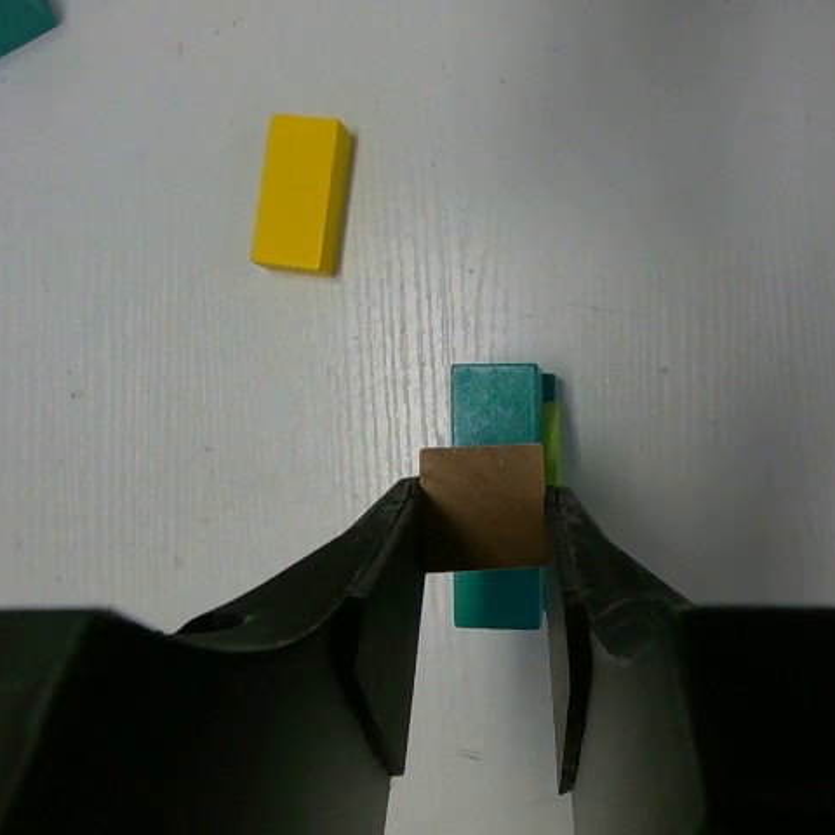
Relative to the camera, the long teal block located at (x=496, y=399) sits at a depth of 0.192 m.
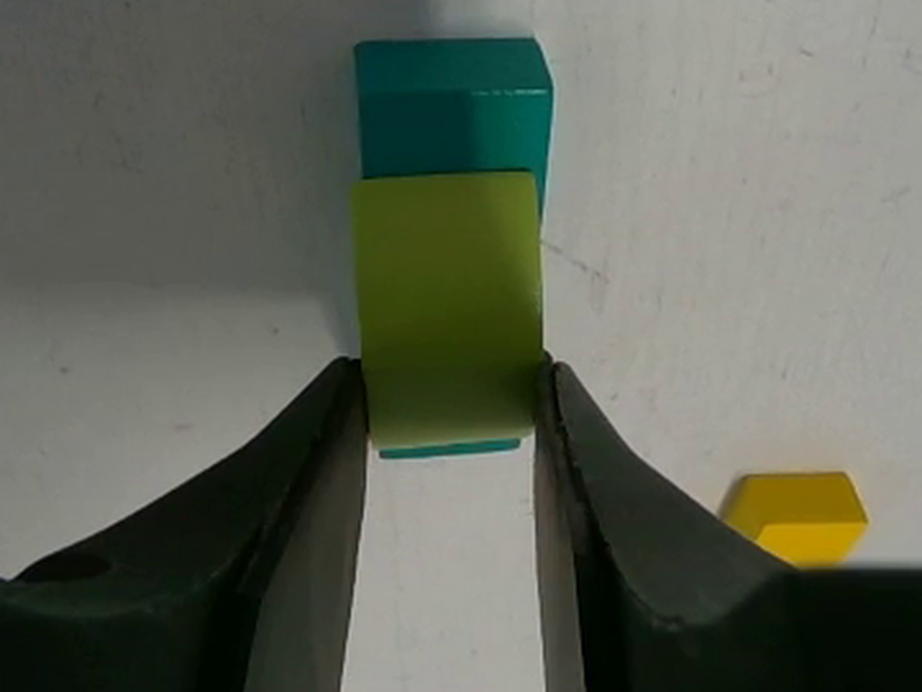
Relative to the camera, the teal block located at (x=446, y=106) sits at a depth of 0.128 m.
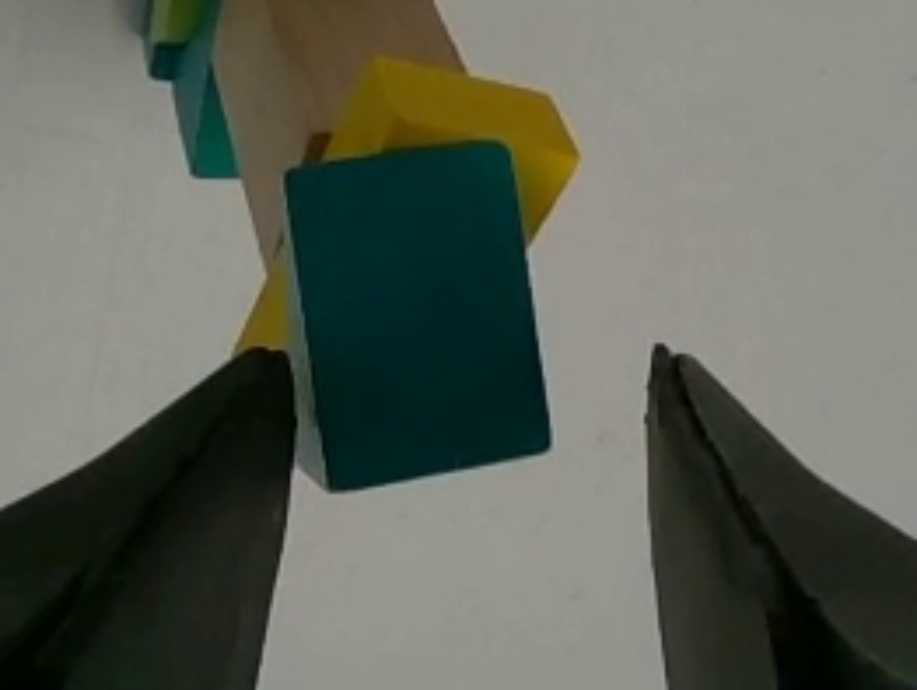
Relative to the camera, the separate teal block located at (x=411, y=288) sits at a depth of 0.147 m.
